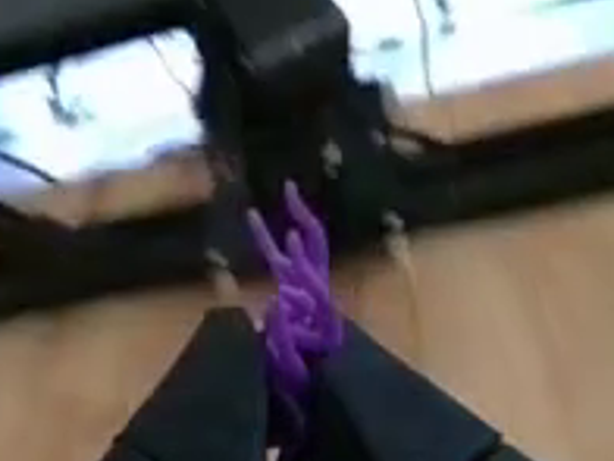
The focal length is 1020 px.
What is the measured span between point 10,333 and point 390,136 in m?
0.273

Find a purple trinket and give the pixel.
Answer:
(292,283)

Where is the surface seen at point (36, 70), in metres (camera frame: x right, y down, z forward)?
(-0.272, -0.160, 0.988)

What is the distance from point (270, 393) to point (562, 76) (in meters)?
0.676

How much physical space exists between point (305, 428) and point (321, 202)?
0.527 metres

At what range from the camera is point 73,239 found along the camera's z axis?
642mm

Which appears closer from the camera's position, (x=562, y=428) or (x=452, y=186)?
(x=562, y=428)

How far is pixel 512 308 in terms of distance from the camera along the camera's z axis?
550 mm

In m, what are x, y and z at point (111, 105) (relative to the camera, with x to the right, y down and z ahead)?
(-0.603, -0.383, 3.051)

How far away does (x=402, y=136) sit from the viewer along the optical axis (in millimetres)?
676

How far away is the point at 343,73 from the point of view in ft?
1.904

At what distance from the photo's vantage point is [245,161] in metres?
0.591

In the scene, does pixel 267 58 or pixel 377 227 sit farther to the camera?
pixel 377 227

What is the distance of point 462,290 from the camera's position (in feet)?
1.878

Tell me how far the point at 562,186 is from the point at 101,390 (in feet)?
0.963

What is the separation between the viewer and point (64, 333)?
62.5cm

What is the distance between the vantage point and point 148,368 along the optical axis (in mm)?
578

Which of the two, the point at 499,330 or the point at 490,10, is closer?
the point at 499,330
